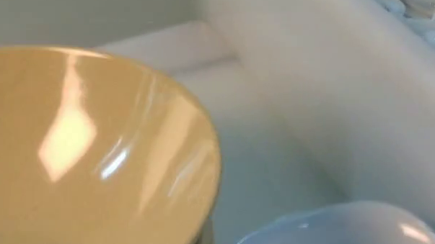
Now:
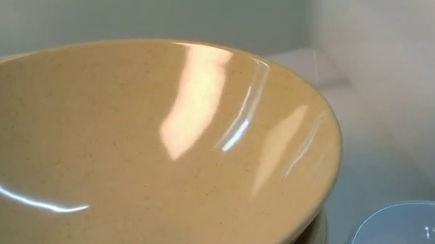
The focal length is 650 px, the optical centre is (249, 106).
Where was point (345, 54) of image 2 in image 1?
[232, 31]
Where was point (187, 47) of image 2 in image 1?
[67, 54]
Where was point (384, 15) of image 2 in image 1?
[267, 0]
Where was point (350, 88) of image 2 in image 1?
[239, 65]
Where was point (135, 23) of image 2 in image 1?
[11, 5]
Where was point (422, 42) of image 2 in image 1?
[303, 31]
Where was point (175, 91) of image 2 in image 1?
[56, 100]
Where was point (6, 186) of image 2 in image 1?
out of view
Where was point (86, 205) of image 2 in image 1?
out of view
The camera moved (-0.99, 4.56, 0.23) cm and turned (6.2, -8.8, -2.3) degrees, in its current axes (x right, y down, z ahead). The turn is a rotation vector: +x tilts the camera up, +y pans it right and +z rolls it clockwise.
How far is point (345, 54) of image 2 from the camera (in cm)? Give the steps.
Match in image 1: (232, 31)
Lens distortion: small
Corrected for the turn = (232, 31) rotated by (-6.2, 8.8, 2.3) degrees = (334, 103)
Disparity in y = 103 - 54 = 49 px
Pixels from centre = 103 - 106 = -3 px
Depth = (focal length * move down - pixels from centre * move ahead) / disparity = (650 * 4.56 - (-3) * 0.23) / 49 = (2964 - (-0.69)) / 49 = 2964.69 / 49 = 60.5 cm
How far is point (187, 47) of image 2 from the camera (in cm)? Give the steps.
Match in image 1: (67, 54)
Lens distortion: small
Corrected for the turn = (67, 54) rotated by (-6.2, 8.8, 2.3) degrees = (172, 120)
Disparity in y = 120 - 47 = 73 px
Pixels from centre = 120 - 106 = 14 px
Depth = (focal length * move down - pixels from centre * move ahead) / disparity = (650 * 4.56 - 14 * 0.23) / 73 = (2964 - 3.22) / 73 = 2960.78 / 73 = 40.6 cm
